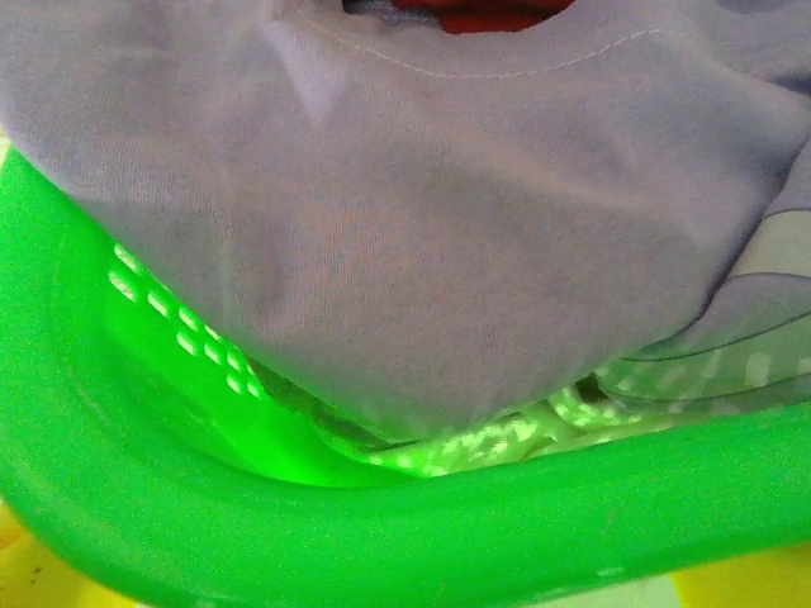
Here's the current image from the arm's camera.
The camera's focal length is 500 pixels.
Is the bright green plastic basket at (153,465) on the gripper's right or left side? -> Left
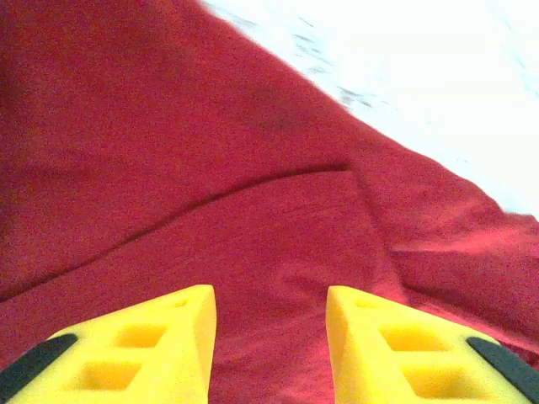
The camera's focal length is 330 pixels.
Is the red cloth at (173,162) on the gripper's right or left side? -> Left
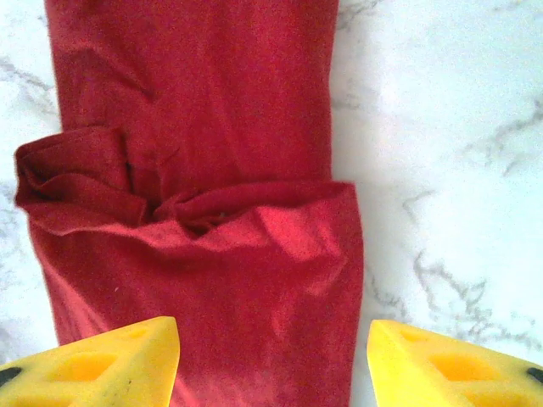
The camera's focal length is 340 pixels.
Is the red cloth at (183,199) on the gripper's right or left side? -> Left
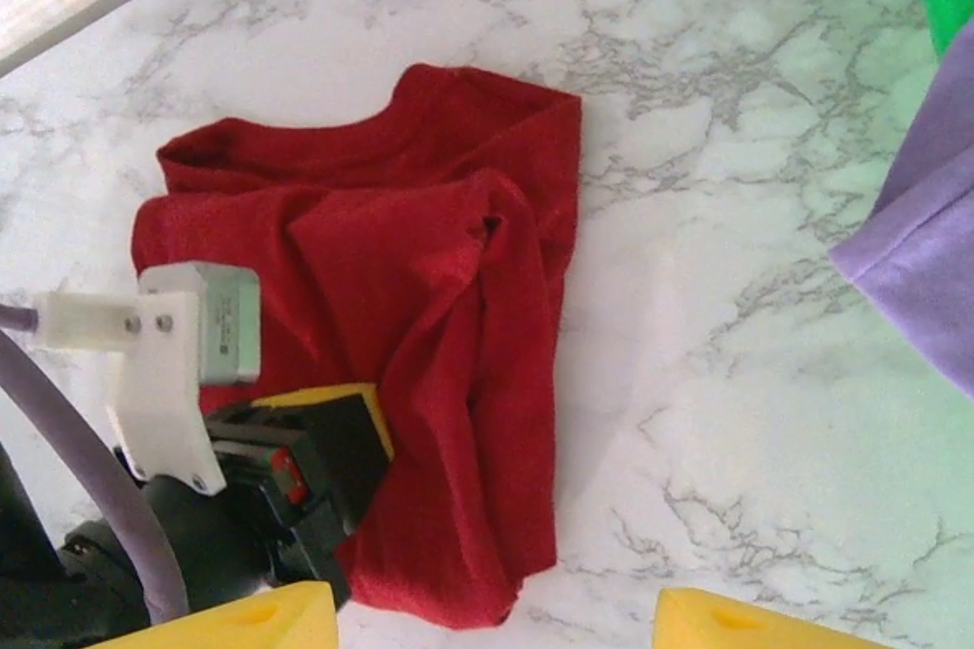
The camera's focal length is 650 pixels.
Is the red cloth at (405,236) on the gripper's right or left side? -> Left
